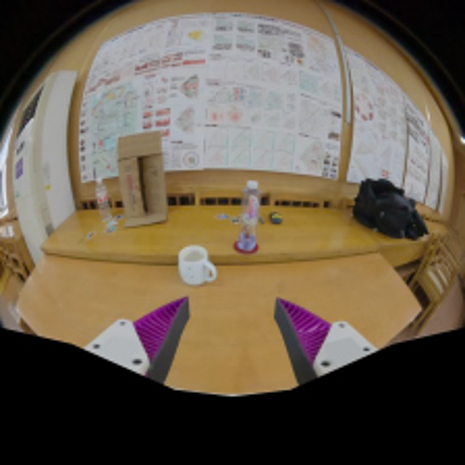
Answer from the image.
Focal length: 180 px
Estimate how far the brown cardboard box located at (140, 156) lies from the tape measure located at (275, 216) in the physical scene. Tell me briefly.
Somewhere around 67.6 cm.
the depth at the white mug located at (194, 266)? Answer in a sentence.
It's about 49.5 cm away.
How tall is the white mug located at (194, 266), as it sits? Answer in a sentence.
Its top is 9.6 cm up.
